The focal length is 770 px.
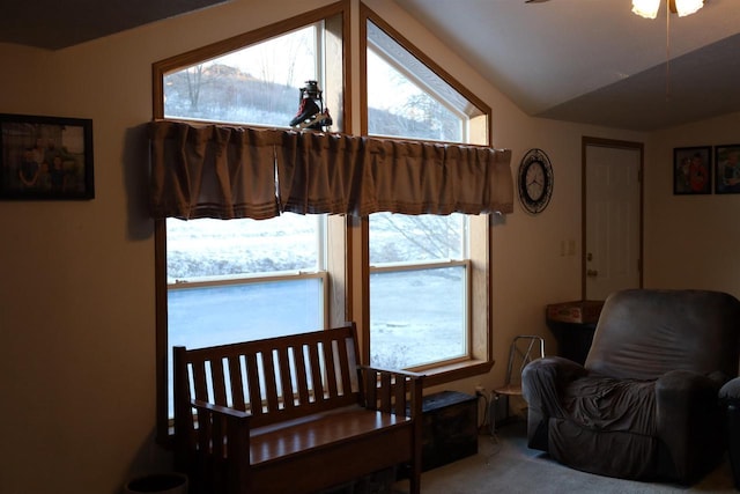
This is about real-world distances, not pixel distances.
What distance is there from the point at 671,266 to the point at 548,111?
2152mm

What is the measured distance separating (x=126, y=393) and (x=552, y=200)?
11.0 ft

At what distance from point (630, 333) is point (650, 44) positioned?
5.69 ft

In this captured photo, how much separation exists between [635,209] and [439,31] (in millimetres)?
2742

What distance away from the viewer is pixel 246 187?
3621mm

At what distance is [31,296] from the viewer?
125 inches

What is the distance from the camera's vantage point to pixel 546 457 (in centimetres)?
450

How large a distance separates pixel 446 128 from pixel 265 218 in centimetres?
173

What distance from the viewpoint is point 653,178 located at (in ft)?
21.6

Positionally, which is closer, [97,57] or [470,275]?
[97,57]

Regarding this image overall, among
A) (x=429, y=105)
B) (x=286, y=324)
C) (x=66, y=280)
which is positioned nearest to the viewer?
(x=66, y=280)

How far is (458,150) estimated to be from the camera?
4629 mm

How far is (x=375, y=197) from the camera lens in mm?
4160

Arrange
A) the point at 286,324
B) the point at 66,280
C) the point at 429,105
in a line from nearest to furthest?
1. the point at 66,280
2. the point at 286,324
3. the point at 429,105

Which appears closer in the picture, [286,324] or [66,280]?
[66,280]

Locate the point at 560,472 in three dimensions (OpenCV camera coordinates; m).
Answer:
(1.06, 1.25, 4.27)

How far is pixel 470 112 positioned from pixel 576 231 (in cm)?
140

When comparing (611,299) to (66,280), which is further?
(611,299)

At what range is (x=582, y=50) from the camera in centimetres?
454

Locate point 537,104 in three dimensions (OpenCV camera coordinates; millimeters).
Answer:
(1133, -964, 5211)

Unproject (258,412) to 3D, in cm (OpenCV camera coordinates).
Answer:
(-53, 79, 366)

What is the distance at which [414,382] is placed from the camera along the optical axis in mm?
3861

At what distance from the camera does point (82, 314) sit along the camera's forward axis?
3303 mm
